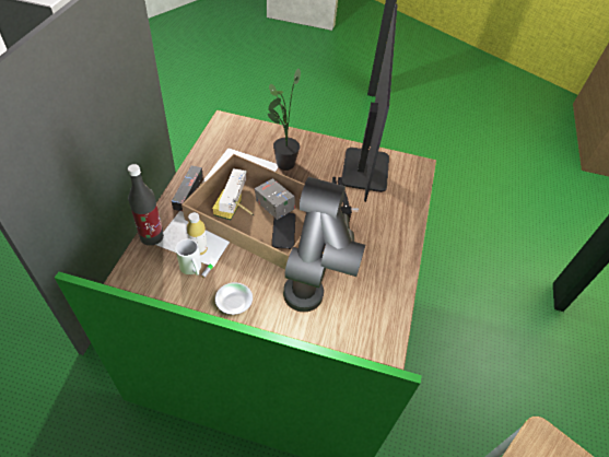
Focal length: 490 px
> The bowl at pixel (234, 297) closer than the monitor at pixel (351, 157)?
Yes
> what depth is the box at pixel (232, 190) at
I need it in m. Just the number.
1.65
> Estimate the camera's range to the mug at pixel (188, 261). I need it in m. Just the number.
1.46
